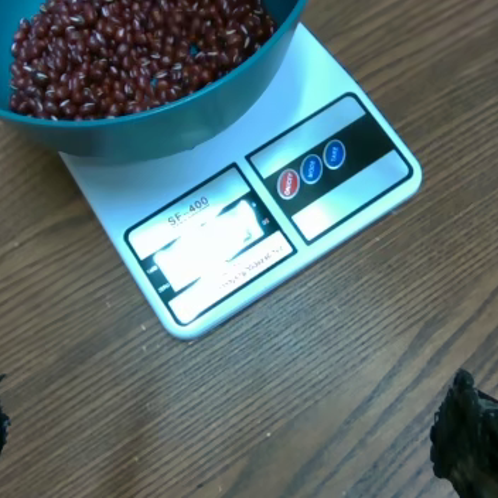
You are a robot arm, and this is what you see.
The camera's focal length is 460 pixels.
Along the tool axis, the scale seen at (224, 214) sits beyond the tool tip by 142 millimeters.
